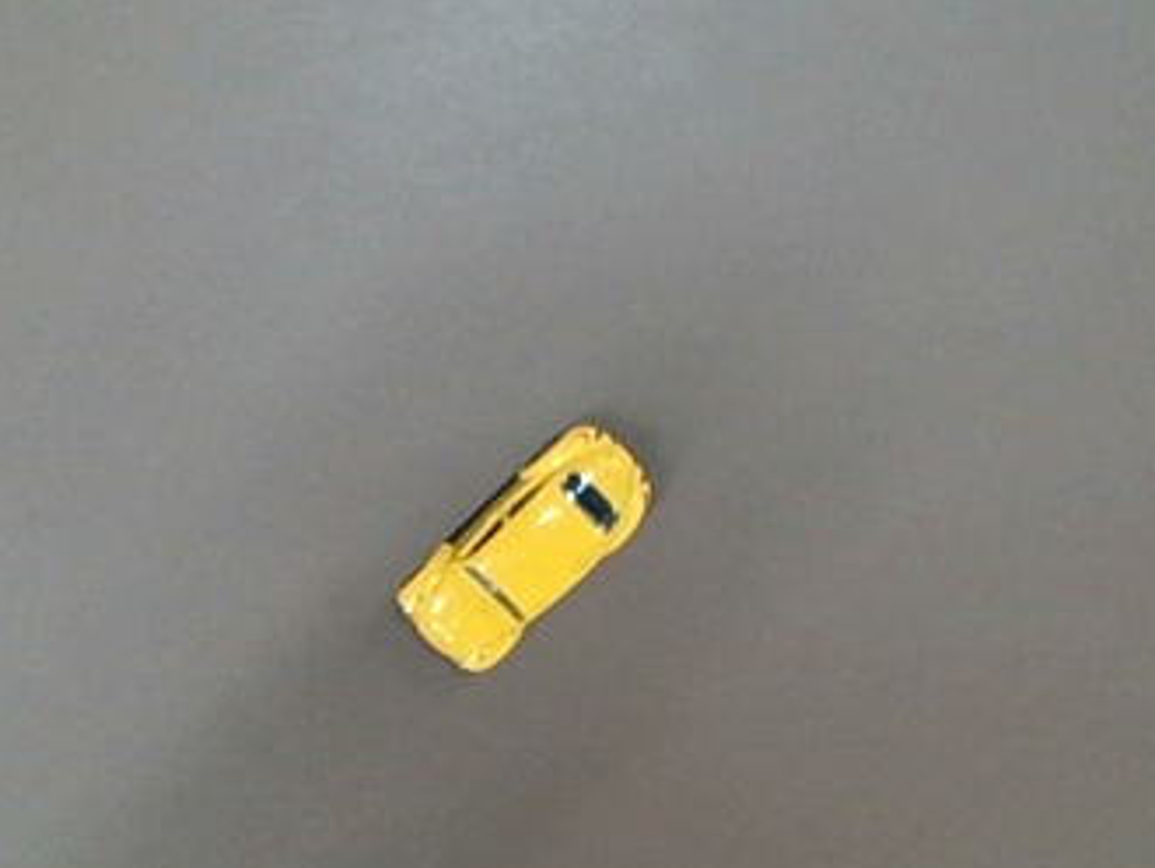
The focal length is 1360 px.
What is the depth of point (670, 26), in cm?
49.4
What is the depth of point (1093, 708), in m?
0.57
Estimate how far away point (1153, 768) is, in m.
0.57
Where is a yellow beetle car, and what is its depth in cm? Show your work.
Location: (572, 502)
Opposite edges: (429, 643), (625, 453)
Span in pixels = sqrt((625 - 429)^2 + (643 - 453)^2) = 273 px
True span ≈ 10.5 cm
Depth = focal length * true span / span in pixels = 1360 * 10.5 / 273 = 52.3 cm
